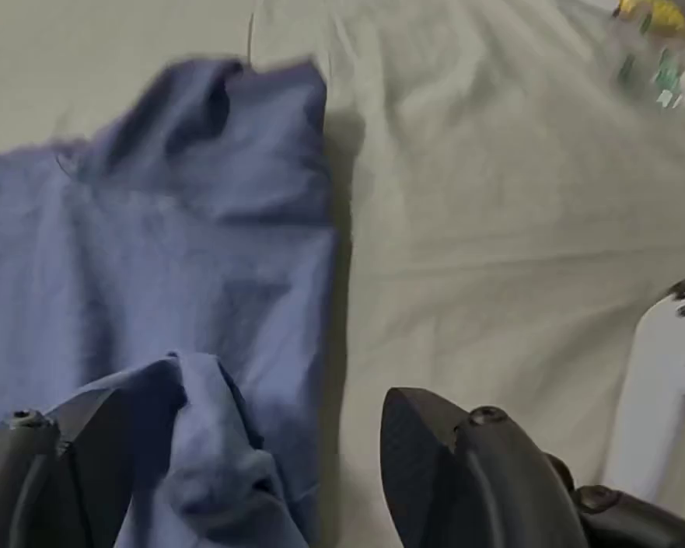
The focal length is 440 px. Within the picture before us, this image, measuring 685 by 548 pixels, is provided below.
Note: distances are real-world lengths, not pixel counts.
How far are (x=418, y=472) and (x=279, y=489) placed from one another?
0.072 m

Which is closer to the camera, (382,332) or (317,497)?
(317,497)

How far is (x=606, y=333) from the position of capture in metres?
0.210

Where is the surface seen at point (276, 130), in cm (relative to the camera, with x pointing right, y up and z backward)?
(-3.6, 8.2, -23.9)

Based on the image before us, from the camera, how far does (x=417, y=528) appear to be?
9.5cm

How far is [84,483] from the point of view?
7.9cm

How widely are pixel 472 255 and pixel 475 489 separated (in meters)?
0.171

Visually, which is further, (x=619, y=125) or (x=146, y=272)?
(x=619, y=125)

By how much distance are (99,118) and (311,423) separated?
0.265 meters

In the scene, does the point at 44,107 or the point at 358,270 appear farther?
the point at 44,107

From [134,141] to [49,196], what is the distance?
0.067 meters

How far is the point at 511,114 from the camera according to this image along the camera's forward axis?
30.5 centimetres

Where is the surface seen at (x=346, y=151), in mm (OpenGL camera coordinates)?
(4, 77, -271)

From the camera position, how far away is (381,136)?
28.2 cm

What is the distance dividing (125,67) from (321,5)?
0.214m

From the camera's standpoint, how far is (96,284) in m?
0.193

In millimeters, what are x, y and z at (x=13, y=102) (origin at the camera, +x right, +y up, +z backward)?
(-283, 143, -287)

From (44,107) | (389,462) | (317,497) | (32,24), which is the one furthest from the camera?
(32,24)

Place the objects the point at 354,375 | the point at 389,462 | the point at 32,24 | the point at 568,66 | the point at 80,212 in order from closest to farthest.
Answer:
the point at 389,462
the point at 354,375
the point at 80,212
the point at 568,66
the point at 32,24

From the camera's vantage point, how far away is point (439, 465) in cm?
9.0

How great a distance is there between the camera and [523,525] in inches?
2.48

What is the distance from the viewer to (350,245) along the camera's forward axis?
232 millimetres

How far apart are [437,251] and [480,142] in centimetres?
10.1
